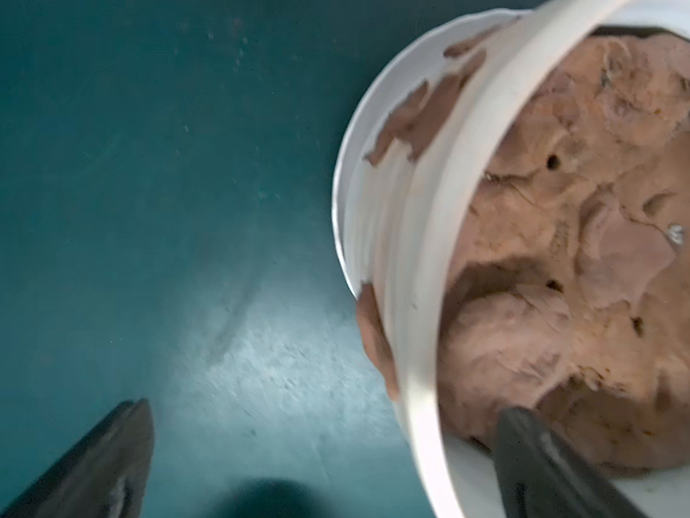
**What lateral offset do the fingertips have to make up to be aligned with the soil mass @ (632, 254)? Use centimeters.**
That's 11.9 centimeters to the right.

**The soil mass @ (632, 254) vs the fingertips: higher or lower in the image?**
The soil mass @ (632, 254) is higher in the image.

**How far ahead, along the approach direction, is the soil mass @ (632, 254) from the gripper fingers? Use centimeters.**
7.0 centimeters.

